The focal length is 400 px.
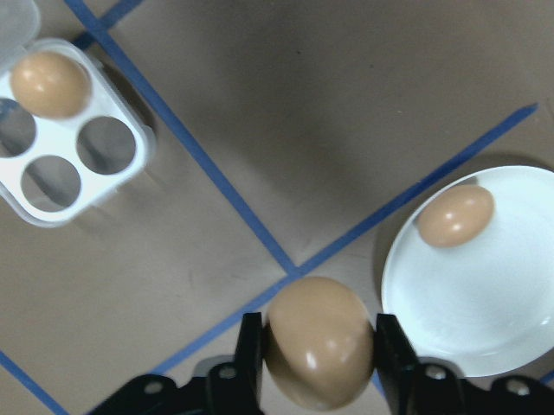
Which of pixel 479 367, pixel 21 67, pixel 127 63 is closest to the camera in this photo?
pixel 21 67

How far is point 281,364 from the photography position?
13.5cm

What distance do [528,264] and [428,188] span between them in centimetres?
11.1

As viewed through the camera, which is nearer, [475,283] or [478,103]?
[478,103]

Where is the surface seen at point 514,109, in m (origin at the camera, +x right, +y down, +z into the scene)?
(0.180, -0.076, 0.307)

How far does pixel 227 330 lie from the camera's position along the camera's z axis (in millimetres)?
339

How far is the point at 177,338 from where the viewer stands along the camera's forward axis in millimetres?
337

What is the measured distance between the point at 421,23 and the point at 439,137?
0.08m

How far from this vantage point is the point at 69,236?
1.012 feet

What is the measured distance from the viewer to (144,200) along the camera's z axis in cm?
30.6

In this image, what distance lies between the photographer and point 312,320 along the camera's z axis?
13.5 centimetres

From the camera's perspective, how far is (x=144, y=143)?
0.880 feet

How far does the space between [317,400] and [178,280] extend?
0.707 ft

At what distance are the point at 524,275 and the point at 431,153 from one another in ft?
0.44

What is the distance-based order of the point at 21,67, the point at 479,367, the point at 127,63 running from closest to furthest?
1. the point at 21,67
2. the point at 127,63
3. the point at 479,367

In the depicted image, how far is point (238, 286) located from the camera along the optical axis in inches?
12.96

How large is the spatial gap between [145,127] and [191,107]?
0.116 ft

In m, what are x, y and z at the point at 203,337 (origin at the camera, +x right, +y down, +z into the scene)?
(-0.065, 0.110, 0.339)

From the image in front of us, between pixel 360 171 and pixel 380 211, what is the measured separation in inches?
1.46

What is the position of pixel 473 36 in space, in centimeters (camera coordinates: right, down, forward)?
(14.0, -12.5, 29.2)

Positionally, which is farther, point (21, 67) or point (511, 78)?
point (511, 78)

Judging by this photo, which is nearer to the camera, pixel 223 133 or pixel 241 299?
pixel 223 133

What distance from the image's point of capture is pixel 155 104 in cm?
28.9
